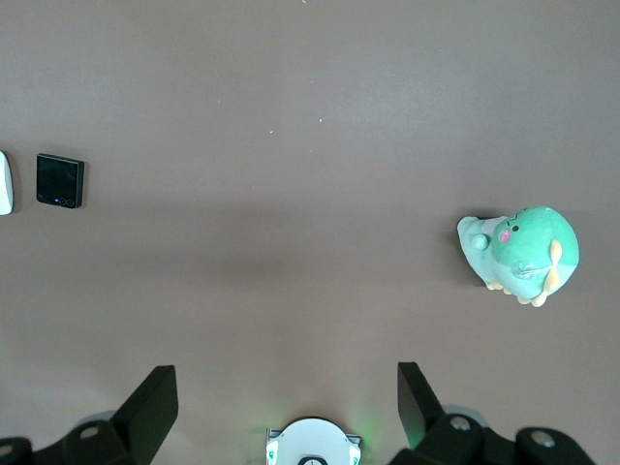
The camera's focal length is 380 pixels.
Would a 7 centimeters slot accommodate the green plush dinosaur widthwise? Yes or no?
no

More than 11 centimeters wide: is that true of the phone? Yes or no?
no

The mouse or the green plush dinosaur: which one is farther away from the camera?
The more distant is the mouse.

